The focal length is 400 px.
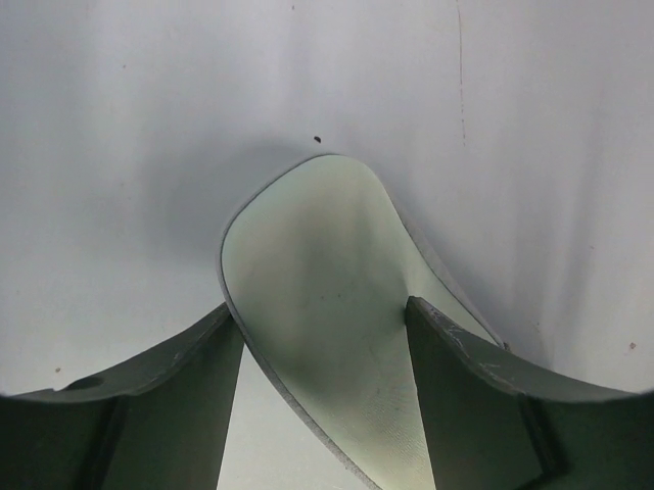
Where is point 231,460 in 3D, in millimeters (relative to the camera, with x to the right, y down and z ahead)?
(-44, 93, 175)

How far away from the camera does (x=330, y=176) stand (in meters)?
0.16

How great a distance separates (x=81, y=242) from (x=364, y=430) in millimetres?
126

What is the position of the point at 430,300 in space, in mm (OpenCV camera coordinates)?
(44, 23, 178)

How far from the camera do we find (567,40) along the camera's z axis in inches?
7.84

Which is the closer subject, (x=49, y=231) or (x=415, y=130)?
(x=49, y=231)

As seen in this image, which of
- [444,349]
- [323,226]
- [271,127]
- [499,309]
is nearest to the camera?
[444,349]

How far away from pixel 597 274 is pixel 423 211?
0.11 metres

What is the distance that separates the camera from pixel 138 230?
157mm

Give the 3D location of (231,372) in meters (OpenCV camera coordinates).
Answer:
(-0.031, 0.039, 0.125)

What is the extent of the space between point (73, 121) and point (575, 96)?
0.752ft

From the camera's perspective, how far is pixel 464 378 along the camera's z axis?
0.09 metres

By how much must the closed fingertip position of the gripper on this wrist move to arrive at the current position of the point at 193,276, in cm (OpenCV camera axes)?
(-5.4, -0.6, 1.4)

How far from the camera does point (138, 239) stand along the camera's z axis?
15.7 cm

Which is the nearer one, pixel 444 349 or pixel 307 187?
pixel 444 349

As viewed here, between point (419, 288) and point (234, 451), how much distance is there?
0.353ft

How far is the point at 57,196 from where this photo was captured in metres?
0.15

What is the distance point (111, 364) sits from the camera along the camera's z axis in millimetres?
159

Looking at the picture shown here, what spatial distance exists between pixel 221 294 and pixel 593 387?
134 millimetres

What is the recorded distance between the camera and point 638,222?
22.4cm

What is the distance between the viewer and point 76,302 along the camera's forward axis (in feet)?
0.50

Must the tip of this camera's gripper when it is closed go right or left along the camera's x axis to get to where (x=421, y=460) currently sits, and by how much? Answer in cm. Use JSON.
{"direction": "right", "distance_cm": 3.6}

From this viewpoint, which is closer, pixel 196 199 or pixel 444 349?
pixel 444 349

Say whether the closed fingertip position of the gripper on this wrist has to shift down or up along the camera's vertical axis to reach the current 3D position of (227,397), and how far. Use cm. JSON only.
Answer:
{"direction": "down", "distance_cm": 2.7}

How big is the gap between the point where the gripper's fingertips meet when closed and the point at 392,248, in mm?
33

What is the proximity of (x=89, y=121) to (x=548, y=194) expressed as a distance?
0.21 metres

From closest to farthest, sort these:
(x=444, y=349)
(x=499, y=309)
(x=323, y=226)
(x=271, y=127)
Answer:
(x=444, y=349)
(x=323, y=226)
(x=271, y=127)
(x=499, y=309)
